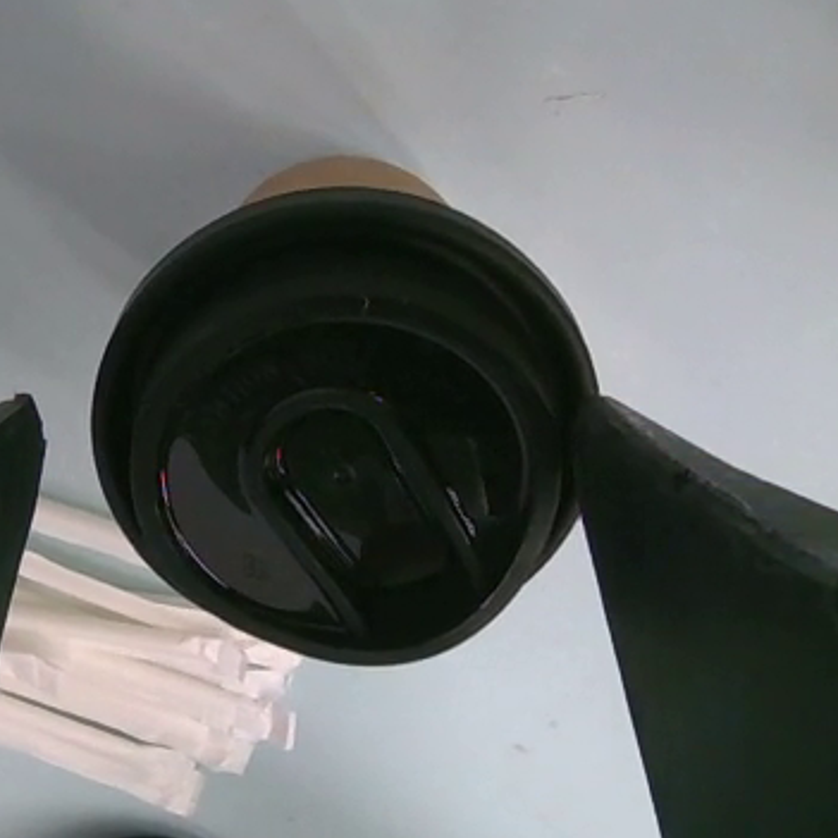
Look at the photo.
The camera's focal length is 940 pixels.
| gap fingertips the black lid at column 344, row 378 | 10 millimetres |
